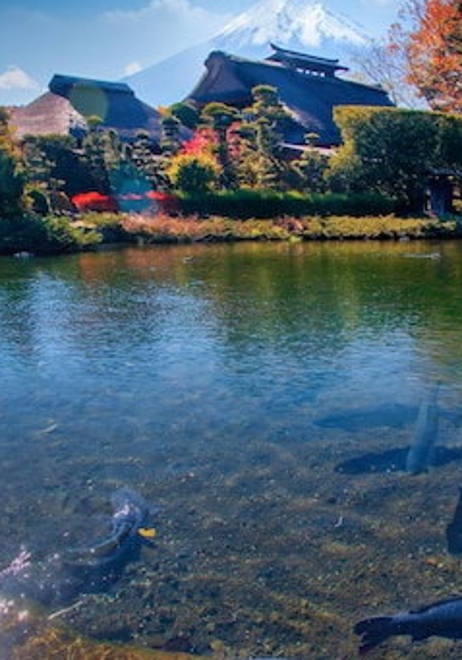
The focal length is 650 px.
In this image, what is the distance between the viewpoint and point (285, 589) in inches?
161

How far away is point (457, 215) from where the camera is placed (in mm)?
32078

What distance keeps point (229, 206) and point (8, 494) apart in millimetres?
26650

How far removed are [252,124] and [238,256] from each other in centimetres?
1318

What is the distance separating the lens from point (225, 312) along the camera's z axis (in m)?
12.9

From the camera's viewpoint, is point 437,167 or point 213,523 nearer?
point 213,523

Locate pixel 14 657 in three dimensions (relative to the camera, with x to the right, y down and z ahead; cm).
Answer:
(-113, 171, 369)

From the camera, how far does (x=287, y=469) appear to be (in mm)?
5790

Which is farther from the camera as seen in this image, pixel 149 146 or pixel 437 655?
pixel 149 146

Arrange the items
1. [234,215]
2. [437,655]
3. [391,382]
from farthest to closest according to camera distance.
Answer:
[234,215] → [391,382] → [437,655]

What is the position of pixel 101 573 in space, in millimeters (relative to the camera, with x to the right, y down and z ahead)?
(-814, 1547, 4383)

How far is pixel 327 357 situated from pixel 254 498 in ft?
14.4

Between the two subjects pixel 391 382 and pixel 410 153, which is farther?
pixel 410 153

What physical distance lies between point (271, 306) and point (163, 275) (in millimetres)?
5918

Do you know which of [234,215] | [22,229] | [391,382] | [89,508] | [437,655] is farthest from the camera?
[234,215]

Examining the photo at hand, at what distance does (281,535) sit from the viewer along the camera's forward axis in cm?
472

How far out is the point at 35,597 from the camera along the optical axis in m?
4.18

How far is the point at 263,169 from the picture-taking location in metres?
33.4

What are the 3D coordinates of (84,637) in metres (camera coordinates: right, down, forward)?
(-0.79, 1.68, 3.80)

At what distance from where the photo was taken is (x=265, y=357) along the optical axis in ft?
31.3

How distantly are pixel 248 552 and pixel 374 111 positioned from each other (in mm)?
30910

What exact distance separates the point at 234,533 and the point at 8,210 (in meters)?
25.6

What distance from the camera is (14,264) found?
22.5 m
